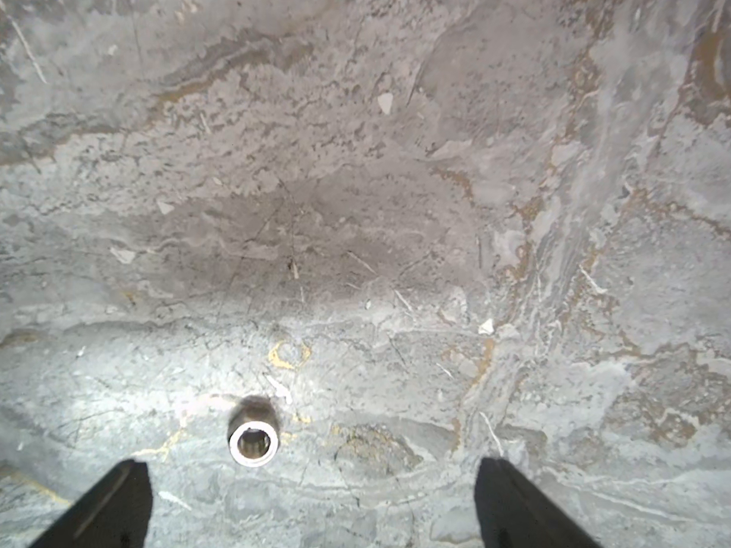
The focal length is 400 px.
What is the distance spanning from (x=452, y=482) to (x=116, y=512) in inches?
5.23

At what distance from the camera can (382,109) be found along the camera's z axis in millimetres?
127

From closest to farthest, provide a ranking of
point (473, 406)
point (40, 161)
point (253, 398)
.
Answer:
1. point (40, 161)
2. point (253, 398)
3. point (473, 406)

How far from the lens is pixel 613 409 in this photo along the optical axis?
18.7cm

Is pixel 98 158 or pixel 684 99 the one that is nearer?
pixel 98 158

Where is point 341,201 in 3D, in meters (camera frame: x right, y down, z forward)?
(-0.009, -0.022, 0.131)

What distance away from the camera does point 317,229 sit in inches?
5.14

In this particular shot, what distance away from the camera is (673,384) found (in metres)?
0.192

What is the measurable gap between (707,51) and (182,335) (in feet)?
0.678

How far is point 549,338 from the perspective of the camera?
0.168 m

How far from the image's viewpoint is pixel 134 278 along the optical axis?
0.118 metres

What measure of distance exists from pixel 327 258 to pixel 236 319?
3.6 centimetres

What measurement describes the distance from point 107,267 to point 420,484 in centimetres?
14.0

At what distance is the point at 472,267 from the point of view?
0.151 metres

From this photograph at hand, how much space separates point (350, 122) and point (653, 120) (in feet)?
0.372

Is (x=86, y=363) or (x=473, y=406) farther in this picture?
(x=473, y=406)

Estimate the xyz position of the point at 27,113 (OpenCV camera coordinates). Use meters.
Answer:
(-0.095, -0.042, 0.099)

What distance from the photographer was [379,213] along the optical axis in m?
0.135

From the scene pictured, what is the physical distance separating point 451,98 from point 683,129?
9.4 centimetres

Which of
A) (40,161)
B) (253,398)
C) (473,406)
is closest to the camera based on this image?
(40,161)

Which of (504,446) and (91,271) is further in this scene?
(504,446)

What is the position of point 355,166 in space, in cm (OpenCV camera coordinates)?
(-0.4, -3.3, 12.9)

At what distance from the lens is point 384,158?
0.131 m
